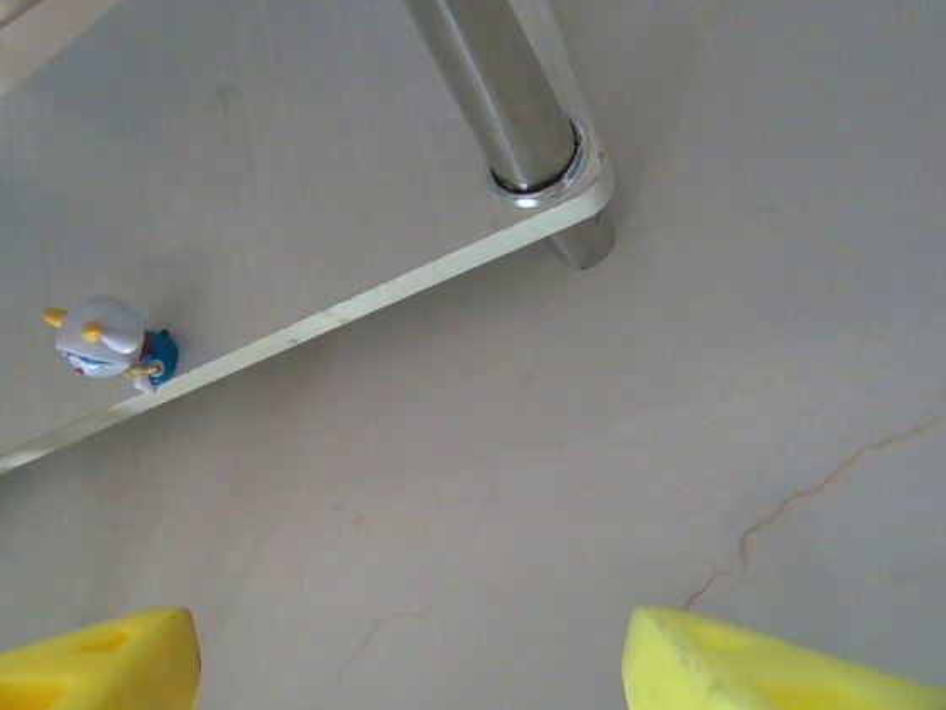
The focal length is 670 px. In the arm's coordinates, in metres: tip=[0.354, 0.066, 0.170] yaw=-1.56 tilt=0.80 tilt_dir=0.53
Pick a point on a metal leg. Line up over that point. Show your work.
Metal leg: pixel (475, 38)
Going straight down, the gripper lands at: (614, 584)
Gap right in the picture ≈ 0.000 m
Gap up in the picture ≈ 0.121 m
Picture right, in the arm's axes = (cos(yaw), sin(yaw)) = (cos(-1.56), sin(-1.56)) = (0.011, -1.000)
Picture up, in the arm's axes = (-sin(yaw), cos(yaw)) = (1.000, 0.011)
Move = gap right × picture right + gap up × picture up = 0.000 × (0.011, -1.000) + 0.121 × (1.000, 0.011) = (0.121, 0.001) m
Goal = tip + move = (0.354, 0.066) + (0.121, 0.001) = (0.475, 0.067) m
Distance to move = √(0.121² + 0.001²) = 0.121 m
Lined up before moving (within 0.02 m)? 0.121 ≥ 0.02, so no
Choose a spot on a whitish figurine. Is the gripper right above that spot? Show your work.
Whitish figurine: pixel (103, 338)
Going straight down, the gripper lands at: (614, 584)
Gap right in the picture ≈ -0.142 m
Gap up in the picture ≈ 0.080 m
Picture right, in the arm's axes = (cos(yaw), sin(yaw)) = (cos(-1.56), sin(-1.56)) = (0.011, -1.000)
Picture up, in the arm's axes = (-sin(yaw), cos(yaw)) = (1.000, 0.011)
Move = gap right × picture right + gap up × picture up = -0.142 × (0.011, -1.000) + 0.080 × (1.000, 0.011) = (0.078, 0.143) m
Goal = tip + move = (0.354, 0.066) + (0.078, 0.143) = (0.432, 0.209) m
Distance to move = √(0.078² + 0.143²) = 0.163 m
Lined up (within 0.02 m)? 0.163 ≥ 0.02, so no
